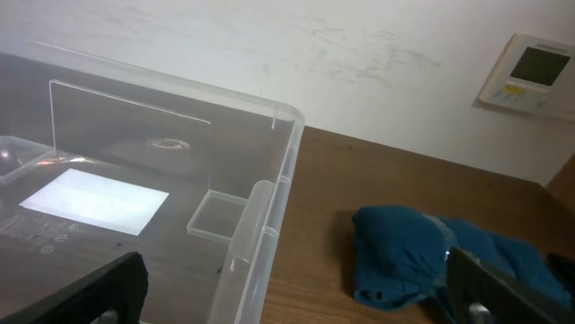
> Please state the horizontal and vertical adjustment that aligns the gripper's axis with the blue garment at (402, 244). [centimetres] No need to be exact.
right 10 centimetres, down 11 centimetres
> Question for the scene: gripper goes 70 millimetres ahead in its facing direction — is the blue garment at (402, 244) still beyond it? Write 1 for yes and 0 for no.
1
